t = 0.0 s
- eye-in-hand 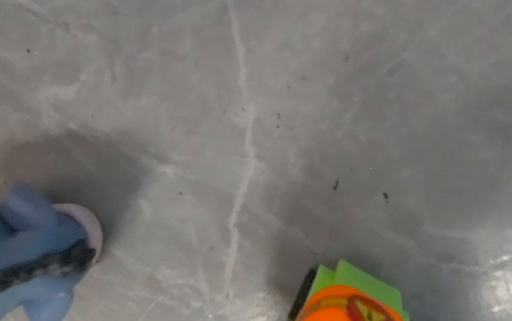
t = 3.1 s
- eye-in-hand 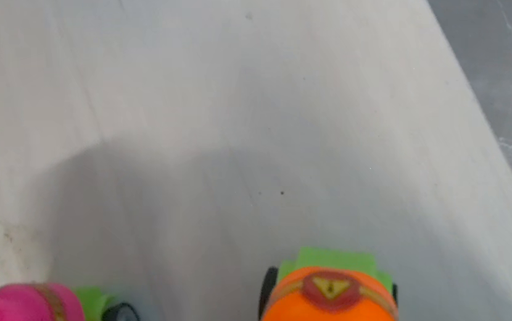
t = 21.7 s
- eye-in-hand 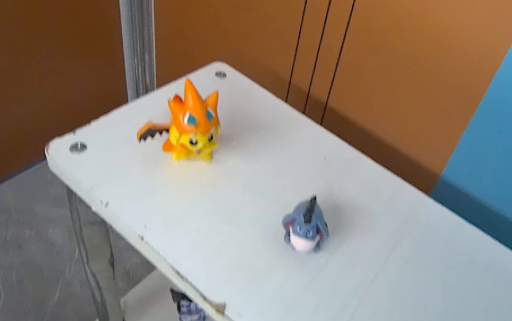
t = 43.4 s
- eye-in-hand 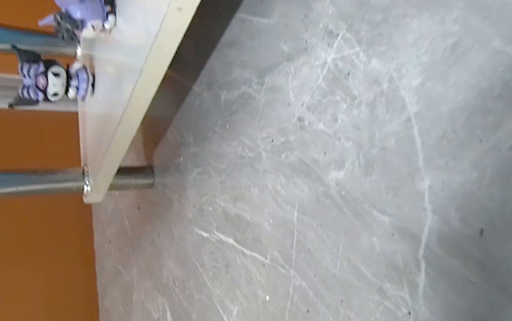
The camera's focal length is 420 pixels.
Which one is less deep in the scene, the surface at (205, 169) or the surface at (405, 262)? the surface at (405, 262)
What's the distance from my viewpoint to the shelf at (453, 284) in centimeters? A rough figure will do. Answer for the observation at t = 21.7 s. approximately 31 cm
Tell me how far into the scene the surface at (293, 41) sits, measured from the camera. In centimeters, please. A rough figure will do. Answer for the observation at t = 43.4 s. approximately 25 cm
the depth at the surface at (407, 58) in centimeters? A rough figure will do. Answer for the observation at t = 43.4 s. approximately 17 cm
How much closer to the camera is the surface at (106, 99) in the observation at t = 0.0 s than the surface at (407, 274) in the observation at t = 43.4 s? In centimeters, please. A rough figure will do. 5 cm
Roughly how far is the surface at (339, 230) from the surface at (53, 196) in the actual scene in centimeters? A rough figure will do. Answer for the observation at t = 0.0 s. approximately 9 cm
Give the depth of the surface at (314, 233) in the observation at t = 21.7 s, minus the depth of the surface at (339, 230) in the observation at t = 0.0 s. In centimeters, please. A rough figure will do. 18 cm
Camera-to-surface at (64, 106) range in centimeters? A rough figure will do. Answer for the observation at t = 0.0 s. approximately 13 cm
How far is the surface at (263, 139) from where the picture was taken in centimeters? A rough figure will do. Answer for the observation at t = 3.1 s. approximately 12 cm
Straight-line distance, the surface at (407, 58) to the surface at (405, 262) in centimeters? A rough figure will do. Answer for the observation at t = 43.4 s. approximately 8 cm
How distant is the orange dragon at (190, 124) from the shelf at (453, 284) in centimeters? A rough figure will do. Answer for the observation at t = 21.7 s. approximately 23 cm
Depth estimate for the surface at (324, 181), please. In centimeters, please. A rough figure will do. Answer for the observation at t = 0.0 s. approximately 11 cm
